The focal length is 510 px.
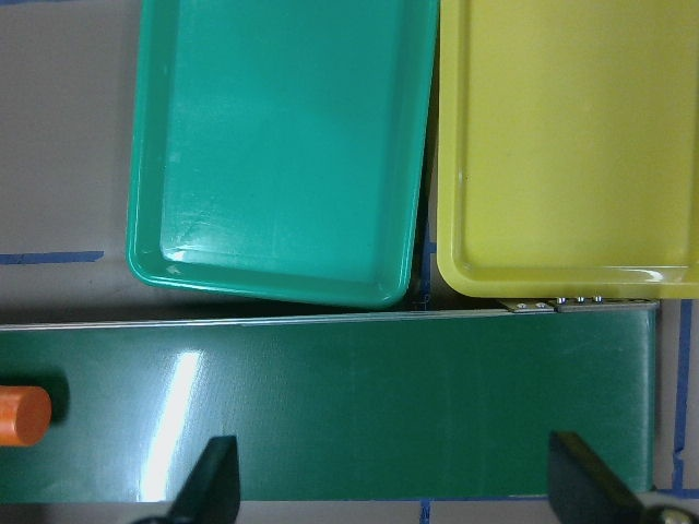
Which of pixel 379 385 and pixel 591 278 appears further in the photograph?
pixel 591 278

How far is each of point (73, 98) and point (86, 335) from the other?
0.221 meters

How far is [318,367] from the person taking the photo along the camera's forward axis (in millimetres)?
406

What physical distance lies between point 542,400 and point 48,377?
400 mm

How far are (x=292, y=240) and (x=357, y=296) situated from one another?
8.0 cm

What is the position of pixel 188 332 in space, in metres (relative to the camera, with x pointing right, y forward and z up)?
(-0.131, 0.408, -0.057)

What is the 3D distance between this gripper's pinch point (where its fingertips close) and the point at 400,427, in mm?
260

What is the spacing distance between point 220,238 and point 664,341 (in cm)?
41.8

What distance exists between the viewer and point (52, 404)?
419mm

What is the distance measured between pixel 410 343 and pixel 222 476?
0.929ft

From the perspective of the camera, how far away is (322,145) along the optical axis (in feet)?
1.503

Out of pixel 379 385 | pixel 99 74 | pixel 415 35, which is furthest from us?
pixel 99 74

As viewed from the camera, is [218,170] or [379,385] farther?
[218,170]

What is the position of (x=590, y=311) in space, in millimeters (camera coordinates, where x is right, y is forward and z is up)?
(185, 394, -38)

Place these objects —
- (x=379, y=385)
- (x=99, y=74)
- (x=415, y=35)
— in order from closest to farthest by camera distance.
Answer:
1. (x=379, y=385)
2. (x=415, y=35)
3. (x=99, y=74)

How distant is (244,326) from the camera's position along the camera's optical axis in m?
0.406

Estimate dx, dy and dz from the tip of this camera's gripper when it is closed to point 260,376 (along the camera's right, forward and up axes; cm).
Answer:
(-8.5, 24.9, -3.4)

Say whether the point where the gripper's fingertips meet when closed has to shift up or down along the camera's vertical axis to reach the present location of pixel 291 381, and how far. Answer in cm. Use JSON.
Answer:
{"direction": "down", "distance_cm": 3.8}

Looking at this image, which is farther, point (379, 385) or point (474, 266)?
point (474, 266)

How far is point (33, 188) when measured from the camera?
475 mm

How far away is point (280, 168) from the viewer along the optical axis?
0.461 meters

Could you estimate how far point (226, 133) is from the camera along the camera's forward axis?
46.0cm

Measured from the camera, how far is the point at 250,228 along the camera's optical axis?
467 mm

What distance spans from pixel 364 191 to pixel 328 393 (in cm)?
18.0

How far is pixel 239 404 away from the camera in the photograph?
1.352ft

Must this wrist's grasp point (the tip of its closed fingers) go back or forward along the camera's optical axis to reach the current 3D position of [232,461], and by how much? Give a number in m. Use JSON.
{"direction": "back", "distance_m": 0.019}

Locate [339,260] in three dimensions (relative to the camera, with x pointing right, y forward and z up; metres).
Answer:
(-0.012, 0.466, 0.002)
